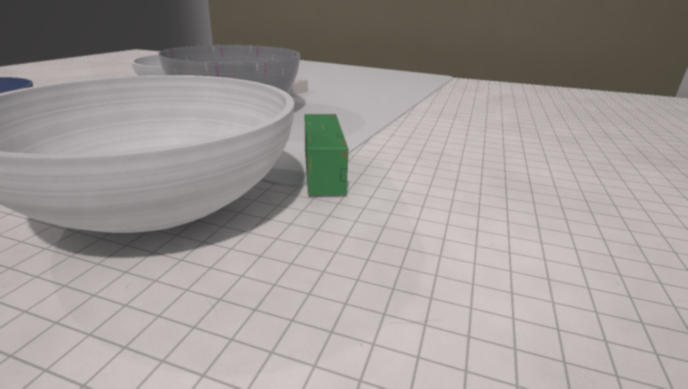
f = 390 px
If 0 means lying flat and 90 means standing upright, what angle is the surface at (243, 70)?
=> 85 degrees
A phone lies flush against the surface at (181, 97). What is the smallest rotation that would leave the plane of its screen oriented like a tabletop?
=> 76 degrees
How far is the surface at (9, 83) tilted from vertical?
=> 14 degrees
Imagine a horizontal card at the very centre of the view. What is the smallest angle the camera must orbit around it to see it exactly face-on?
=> 63 degrees
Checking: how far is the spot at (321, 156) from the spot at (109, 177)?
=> 117 mm
